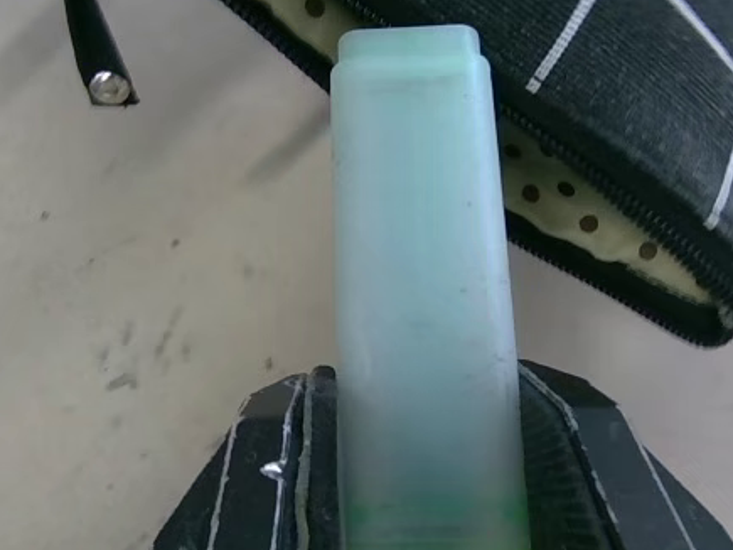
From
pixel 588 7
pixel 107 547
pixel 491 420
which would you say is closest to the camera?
pixel 491 420

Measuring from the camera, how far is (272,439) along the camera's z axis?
0.242 ft

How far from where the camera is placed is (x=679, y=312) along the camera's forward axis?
0.422 feet

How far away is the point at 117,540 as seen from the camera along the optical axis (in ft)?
0.50

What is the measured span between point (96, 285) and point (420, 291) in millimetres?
109

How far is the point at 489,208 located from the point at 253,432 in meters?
0.04

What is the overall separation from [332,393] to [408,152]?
3.5 centimetres

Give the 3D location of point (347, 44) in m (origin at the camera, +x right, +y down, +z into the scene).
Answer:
(-0.003, -0.035, 0.103)

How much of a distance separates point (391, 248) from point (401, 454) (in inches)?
1.08

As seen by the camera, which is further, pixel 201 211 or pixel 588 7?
pixel 201 211

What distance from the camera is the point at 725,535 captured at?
6.1cm

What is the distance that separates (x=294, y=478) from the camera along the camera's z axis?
0.224 ft

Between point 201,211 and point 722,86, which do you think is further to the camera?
point 201,211

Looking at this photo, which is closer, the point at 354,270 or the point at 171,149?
the point at 354,270

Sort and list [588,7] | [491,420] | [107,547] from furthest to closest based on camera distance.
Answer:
[107,547], [588,7], [491,420]

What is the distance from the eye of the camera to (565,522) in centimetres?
6.9

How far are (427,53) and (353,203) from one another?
0.03 metres

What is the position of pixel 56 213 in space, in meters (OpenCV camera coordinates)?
(-0.081, -0.016, 0.171)

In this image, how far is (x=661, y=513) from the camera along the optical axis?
0.06 m

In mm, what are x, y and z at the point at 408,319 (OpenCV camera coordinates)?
(6, 6, 88)

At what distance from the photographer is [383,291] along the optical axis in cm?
8.9

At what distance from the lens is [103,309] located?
0.542ft

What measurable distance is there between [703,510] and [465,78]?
6.4cm
